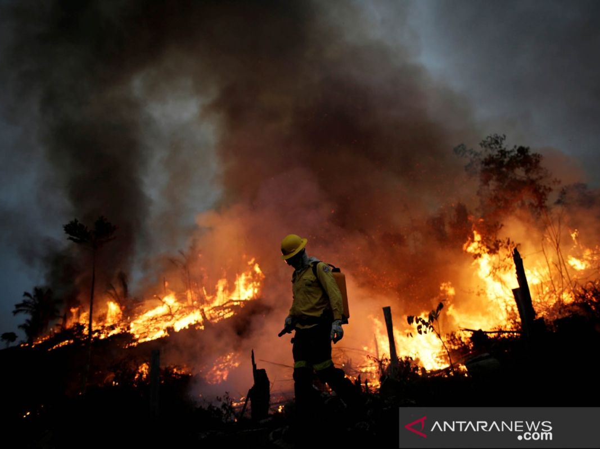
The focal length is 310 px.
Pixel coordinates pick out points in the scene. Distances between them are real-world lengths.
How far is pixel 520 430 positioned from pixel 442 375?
4.17 meters

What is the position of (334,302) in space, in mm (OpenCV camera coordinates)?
(448, 1014, 3974)

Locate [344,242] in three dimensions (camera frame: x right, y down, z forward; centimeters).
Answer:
(398, 167, 2766)

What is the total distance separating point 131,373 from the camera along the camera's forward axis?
16.2 metres

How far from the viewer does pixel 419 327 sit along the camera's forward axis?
24.2ft

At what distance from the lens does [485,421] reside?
11.5ft

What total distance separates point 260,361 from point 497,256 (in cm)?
1906

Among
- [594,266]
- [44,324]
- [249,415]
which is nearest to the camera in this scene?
[249,415]

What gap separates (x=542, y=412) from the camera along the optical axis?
3366mm

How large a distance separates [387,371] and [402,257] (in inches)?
719

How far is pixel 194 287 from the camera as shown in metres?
35.2

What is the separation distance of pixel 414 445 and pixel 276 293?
71.9 feet

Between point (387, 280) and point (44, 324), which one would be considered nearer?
point (387, 280)

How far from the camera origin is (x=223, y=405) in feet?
26.7

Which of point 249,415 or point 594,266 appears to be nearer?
point 249,415

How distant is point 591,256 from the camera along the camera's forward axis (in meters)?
20.6

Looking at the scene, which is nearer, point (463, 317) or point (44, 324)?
point (463, 317)

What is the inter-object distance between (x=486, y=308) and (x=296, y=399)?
77.9 feet

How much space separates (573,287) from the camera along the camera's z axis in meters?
18.0

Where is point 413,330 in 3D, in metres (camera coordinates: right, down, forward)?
(7.07, 6.62, 19.28)

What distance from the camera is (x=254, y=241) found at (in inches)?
1139

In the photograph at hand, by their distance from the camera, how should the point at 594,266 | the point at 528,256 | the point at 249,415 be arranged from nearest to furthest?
the point at 249,415, the point at 594,266, the point at 528,256

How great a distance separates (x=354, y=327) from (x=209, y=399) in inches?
383
